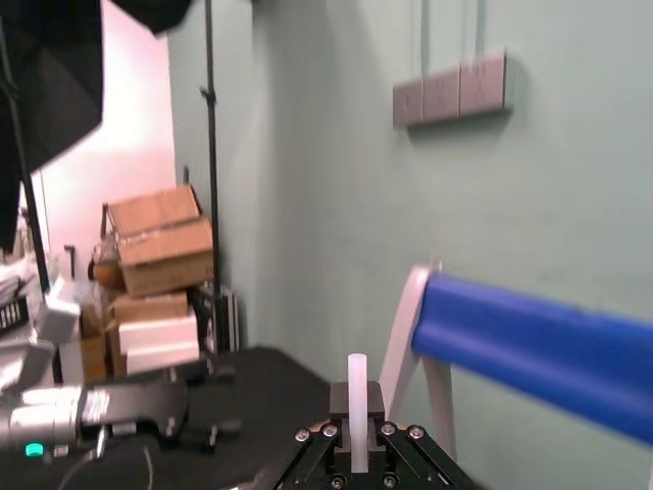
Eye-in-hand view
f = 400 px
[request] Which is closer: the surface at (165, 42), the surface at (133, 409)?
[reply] The surface at (133, 409).
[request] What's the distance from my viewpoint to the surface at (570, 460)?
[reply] 25.5 inches.
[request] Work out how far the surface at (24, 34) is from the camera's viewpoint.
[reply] 40.6 inches.
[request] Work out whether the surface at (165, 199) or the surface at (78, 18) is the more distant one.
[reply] The surface at (165, 199).
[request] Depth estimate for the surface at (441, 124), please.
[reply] 31.5 inches.
